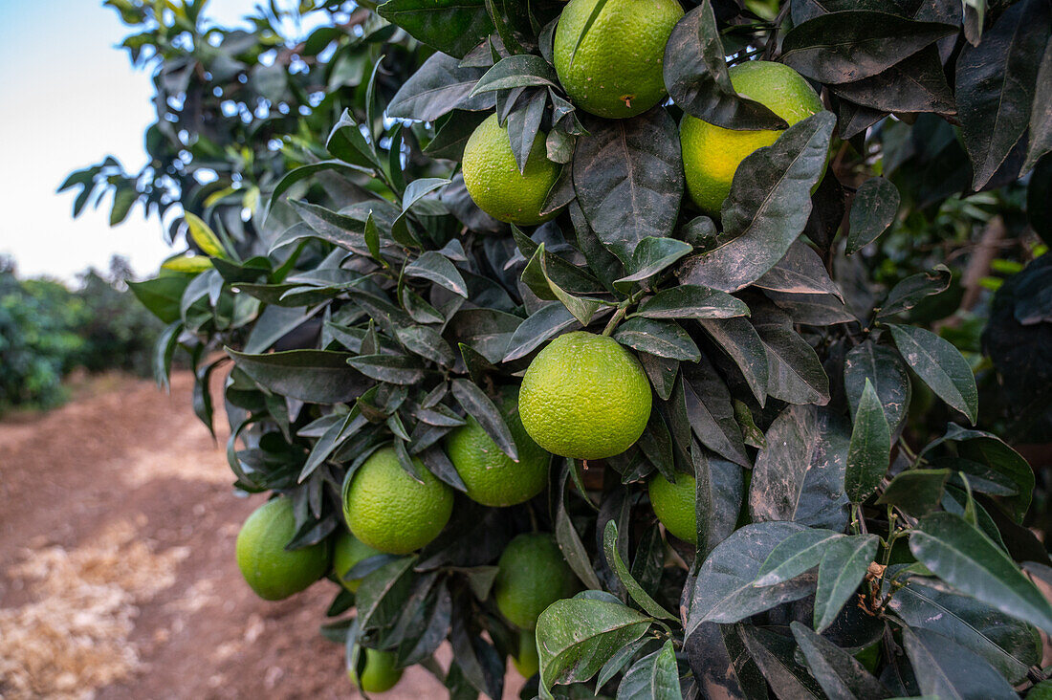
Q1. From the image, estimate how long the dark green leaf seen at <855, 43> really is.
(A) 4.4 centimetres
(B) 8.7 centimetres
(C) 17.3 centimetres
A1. (B) 8.7 centimetres

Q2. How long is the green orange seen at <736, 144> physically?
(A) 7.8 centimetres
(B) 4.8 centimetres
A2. (A) 7.8 centimetres

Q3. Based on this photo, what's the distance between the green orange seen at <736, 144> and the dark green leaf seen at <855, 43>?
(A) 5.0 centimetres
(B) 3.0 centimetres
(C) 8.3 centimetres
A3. (C) 8.3 centimetres

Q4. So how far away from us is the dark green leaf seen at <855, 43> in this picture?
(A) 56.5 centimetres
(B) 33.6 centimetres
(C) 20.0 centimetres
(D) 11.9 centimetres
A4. (B) 33.6 centimetres

